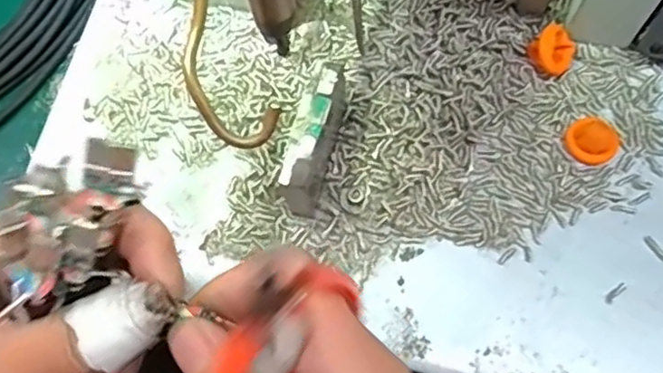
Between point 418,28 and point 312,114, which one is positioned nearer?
point 312,114

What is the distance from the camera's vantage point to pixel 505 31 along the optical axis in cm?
27.5

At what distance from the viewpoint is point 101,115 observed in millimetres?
276

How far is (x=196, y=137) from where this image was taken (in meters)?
0.27

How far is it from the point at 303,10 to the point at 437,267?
11.0 cm

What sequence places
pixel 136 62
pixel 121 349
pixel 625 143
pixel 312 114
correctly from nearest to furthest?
pixel 121 349, pixel 312 114, pixel 625 143, pixel 136 62

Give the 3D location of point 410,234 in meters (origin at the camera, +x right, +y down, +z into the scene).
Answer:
(0.031, 0.019, 0.251)

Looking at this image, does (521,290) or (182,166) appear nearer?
(521,290)

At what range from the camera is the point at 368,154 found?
0.26 metres

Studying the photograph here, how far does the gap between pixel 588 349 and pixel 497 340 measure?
0.03 meters

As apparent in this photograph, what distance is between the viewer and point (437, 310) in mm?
242

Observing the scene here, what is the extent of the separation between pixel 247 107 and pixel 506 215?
0.378 ft

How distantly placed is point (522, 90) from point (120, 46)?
17.7 cm

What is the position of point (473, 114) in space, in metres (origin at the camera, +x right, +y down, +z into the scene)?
(0.058, -0.030, 0.263)

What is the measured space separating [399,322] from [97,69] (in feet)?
0.56

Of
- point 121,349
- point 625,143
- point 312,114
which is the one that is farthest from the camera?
point 625,143

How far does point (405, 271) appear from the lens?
0.813 ft

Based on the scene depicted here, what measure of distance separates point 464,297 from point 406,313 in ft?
0.07

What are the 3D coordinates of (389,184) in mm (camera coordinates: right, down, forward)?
(23, -1, 254)

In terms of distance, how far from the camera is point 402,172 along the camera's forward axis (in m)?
0.26

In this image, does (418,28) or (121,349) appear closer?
(121,349)

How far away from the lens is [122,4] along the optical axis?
11.60 inches

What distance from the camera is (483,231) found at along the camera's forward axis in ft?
0.82
